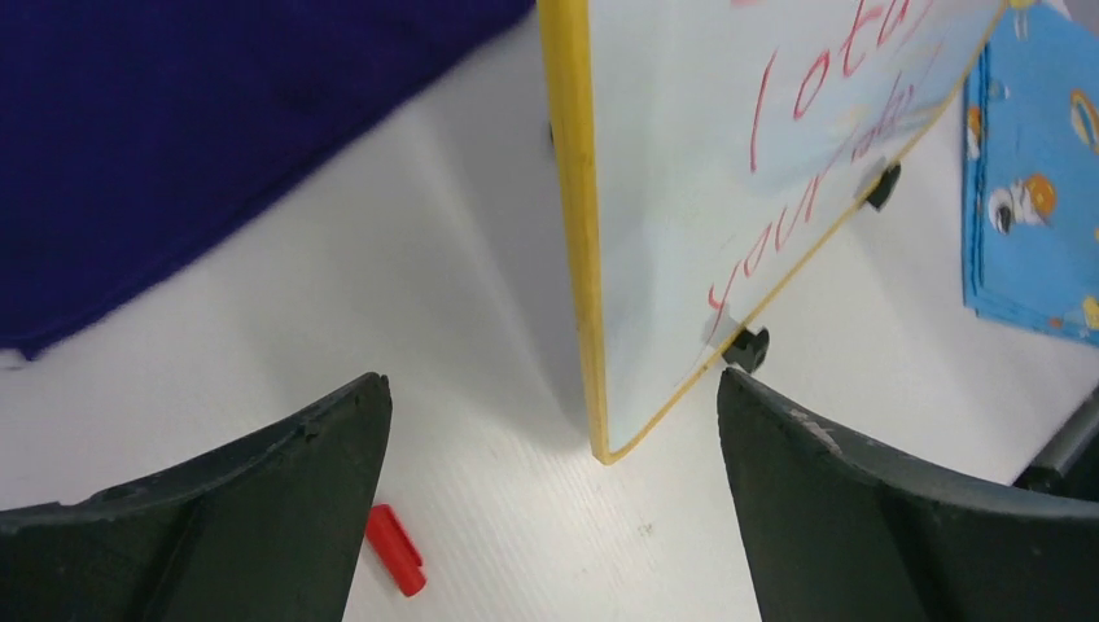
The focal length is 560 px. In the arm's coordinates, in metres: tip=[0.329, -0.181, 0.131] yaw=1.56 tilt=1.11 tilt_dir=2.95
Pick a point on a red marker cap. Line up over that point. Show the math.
Red marker cap: pixel (386, 537)
Going straight down, the gripper lands at: (467, 400)
Offset right in the image ≈ -0.034 m
Offset up in the image ≈ -0.057 m
Image right, in the arm's axes = (cos(yaw), sin(yaw)) = (cos(1.56), sin(1.56)) = (0.011, 1.000)
Image up, in the arm's axes = (-sin(yaw), cos(yaw)) = (-1.000, 0.011)
Move = offset right * image right + offset up * image up = -0.034 * (0.011, 1.000) + (-0.057) * (-1.000, 0.011) = (0.057, -0.035) m
New position = tip + move = (0.329, -0.181) + (0.057, -0.035) = (0.386, -0.216) m
Distance to move = sqrt(0.057^2 + (-0.035)^2) = 0.067 m
Lined up to begin with (within 0.02 m)? 0.067 >= 0.02, so no
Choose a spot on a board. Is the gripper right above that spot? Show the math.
Board: pixel (741, 106)
Going straight down, the gripper lands at: (467, 400)
Offset right in the image ≈ 0.036 m
Offset up in the image ≈ 0.065 m
Image right, in the arm's axes = (cos(yaw), sin(yaw)) = (cos(1.56), sin(1.56)) = (0.011, 1.000)
Image up, in the arm's axes = (-sin(yaw), cos(yaw)) = (-1.000, 0.011)
Move = offset right * image right + offset up * image up = 0.036 * (0.011, 1.000) + 0.065 * (-1.000, 0.011) = (-0.065, 0.037) m
New position = tip + move = (0.329, -0.181) + (-0.065, 0.037) = (0.264, -0.144) m
Distance to move = sqrt((-0.065)^2 + 0.037^2) = 0.075 m
Lined up (within 0.02 m)? 0.075 >= 0.02, so no
